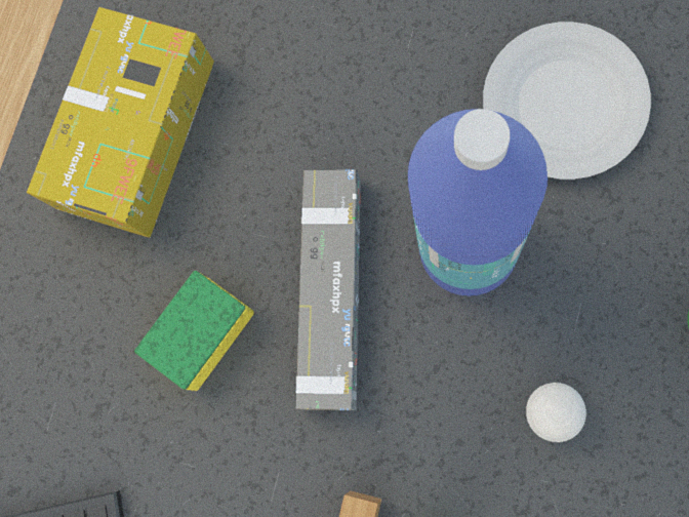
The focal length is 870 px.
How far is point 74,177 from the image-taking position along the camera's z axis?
76.4 centimetres

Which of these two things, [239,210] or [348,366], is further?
[239,210]

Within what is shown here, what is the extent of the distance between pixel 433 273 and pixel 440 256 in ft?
0.345

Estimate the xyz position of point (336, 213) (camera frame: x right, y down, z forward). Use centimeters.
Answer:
(-0.7, -3.9, 75.9)

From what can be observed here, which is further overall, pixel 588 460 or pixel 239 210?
pixel 239 210

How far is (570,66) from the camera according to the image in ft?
2.598

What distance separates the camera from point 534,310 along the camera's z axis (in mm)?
759

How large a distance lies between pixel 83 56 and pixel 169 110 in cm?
9.4

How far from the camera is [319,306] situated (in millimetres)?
746

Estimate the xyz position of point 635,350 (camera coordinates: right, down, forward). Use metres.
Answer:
(0.251, 0.079, 0.743)

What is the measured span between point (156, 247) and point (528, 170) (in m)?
0.408

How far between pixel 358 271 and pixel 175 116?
8.43 inches

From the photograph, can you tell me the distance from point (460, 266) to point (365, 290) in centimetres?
16.7

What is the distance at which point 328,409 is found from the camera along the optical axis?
0.756 metres

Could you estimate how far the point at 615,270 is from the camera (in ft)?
2.485

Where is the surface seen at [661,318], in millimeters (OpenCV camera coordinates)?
(275, 52, 745)

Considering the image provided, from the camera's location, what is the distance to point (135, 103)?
2.528ft

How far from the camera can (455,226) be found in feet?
1.751

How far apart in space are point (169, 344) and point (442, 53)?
1.189 ft

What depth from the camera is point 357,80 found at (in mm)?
818
